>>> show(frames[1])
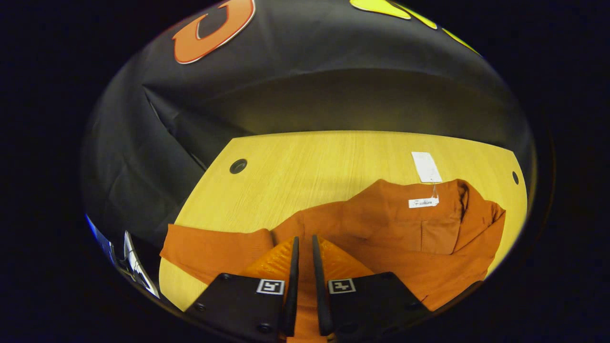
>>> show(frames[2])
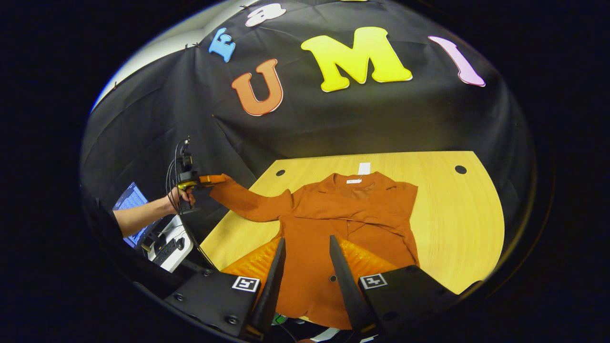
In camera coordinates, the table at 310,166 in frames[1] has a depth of 12 in.
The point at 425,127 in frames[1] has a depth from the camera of 10 in.
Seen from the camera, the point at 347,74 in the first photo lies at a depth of 8 in.
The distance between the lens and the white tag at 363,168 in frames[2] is 24 in.
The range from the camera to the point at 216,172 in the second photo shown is 37 in.
